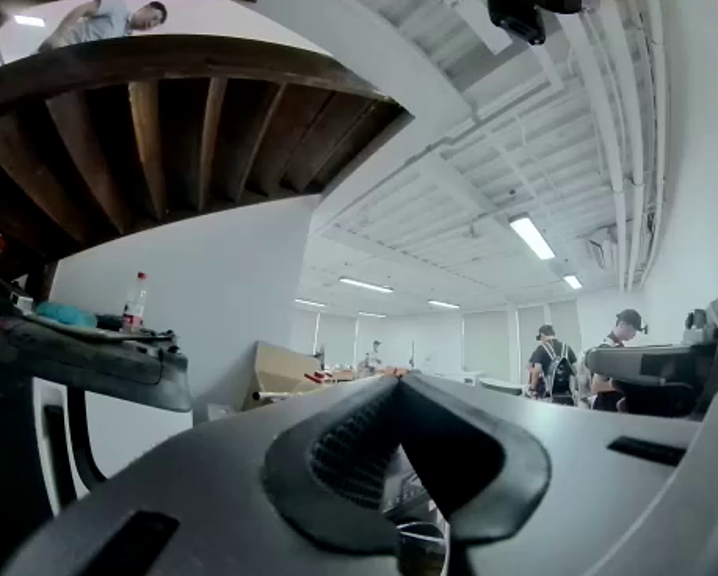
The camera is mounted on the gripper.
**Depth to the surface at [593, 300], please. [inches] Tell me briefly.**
The camera sees the surface at [593, 300] at a depth of 145 in.

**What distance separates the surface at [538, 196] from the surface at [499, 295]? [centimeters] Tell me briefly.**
Straight-line distance, the surface at [538, 196] to the surface at [499, 295]: 398 cm.

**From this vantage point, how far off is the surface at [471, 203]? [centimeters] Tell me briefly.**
The range from the camera to the surface at [471, 203] is 181 cm.

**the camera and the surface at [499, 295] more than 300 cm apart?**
yes

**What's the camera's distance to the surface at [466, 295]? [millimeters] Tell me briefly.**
Seen from the camera, the surface at [466, 295] lies at a depth of 5288 mm.

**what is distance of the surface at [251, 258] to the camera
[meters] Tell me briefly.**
Looking through the camera, the surface at [251, 258] is about 1.82 m away.

